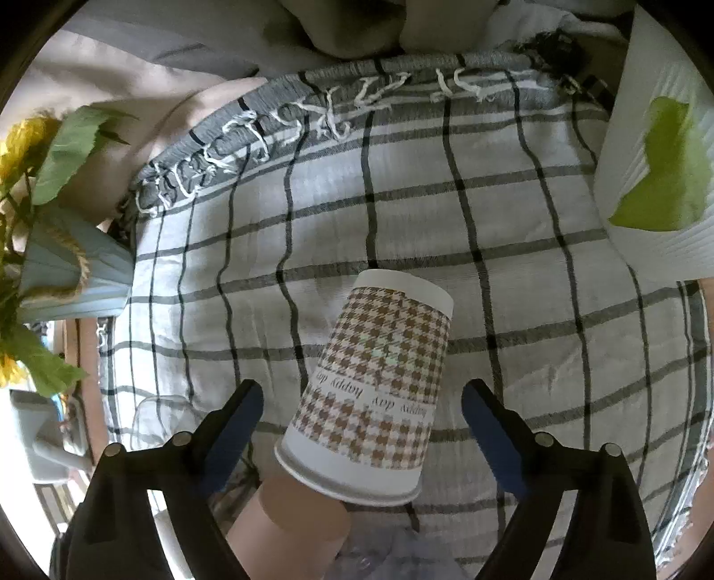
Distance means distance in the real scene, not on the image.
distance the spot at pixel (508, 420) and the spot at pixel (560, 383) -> In the real scene, the spot at pixel (508, 420) and the spot at pixel (560, 383) are separated by 0.088m, point to point.
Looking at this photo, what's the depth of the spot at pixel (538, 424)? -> The range from the camera to the spot at pixel (538, 424) is 0.126m.
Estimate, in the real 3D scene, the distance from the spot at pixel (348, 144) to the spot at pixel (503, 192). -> The 3D distance between the spot at pixel (348, 144) and the spot at pixel (503, 192) comes to 0.121m.
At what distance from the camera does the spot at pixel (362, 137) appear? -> The spot at pixel (362, 137) lies at roughly 0.185m from the camera.
